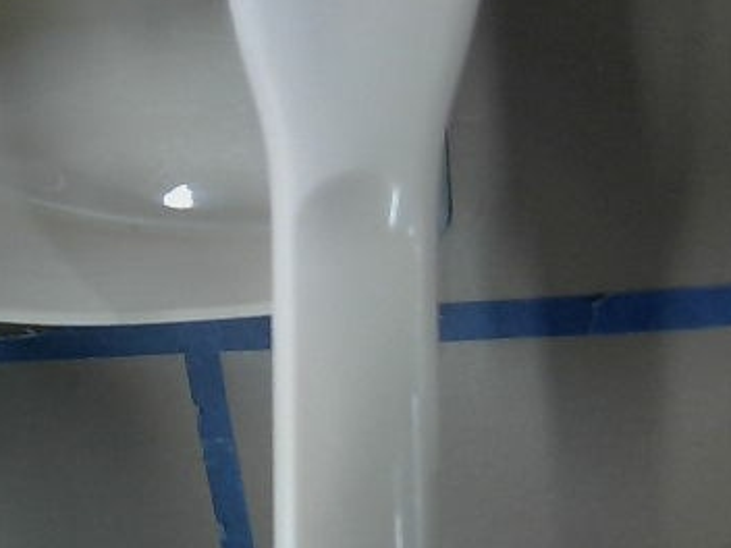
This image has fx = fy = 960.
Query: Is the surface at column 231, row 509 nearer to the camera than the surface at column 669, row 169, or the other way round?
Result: the surface at column 669, row 169
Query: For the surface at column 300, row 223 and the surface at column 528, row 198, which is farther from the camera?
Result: the surface at column 528, row 198
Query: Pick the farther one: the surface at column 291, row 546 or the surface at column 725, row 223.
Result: the surface at column 725, row 223
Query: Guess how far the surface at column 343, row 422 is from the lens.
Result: ~0.13 m
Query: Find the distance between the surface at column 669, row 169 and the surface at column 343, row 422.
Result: ~0.11 m
